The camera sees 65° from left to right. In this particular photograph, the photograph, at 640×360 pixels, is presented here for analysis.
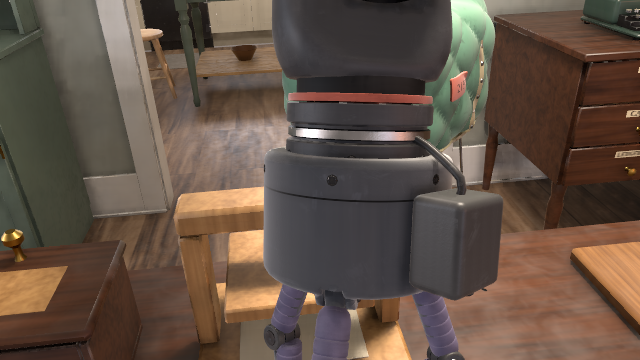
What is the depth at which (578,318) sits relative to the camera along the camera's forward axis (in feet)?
1.756

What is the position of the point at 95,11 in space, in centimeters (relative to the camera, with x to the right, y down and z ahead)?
(-82.2, -61.7, 182.9)

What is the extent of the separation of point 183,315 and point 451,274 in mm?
450

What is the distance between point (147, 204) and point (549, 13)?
184.3cm

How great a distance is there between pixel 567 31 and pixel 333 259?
1787 millimetres

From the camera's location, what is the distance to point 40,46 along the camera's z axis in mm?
1806

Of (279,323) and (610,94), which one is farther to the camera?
(610,94)

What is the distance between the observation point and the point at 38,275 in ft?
1.482

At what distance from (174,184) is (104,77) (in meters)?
0.677

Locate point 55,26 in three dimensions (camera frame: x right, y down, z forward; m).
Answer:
(-0.973, -0.564, 1.837)

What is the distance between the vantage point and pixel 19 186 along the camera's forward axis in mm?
1595

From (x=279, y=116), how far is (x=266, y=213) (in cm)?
305.0

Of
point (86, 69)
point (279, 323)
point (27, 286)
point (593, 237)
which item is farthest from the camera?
point (86, 69)

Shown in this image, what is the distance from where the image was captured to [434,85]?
0.827 meters

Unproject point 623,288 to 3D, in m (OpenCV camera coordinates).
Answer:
(0.331, 0.118, 0.545)

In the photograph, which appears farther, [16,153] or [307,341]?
[16,153]

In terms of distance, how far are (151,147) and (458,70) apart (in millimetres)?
1529

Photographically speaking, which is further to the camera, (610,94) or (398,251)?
(610,94)

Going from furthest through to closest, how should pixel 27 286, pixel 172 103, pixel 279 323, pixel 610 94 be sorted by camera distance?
pixel 172 103
pixel 610 94
pixel 27 286
pixel 279 323

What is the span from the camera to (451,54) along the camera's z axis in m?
0.846

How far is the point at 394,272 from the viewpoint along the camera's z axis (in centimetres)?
19.0

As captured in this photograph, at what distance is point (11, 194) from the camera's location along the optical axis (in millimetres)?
1584

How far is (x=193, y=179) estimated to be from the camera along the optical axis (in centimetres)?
249.9
